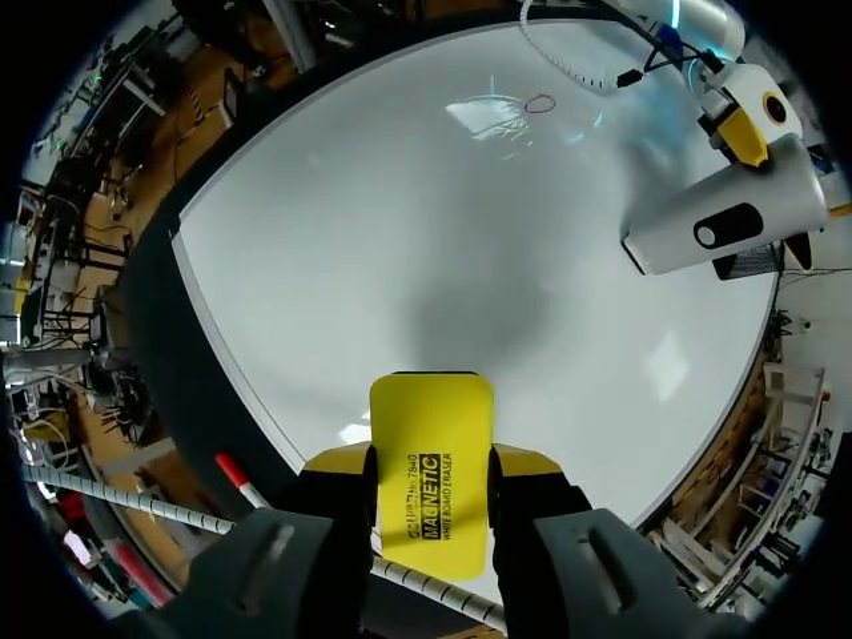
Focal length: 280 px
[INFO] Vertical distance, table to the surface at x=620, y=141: 0.0 cm
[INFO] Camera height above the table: 19.5 cm
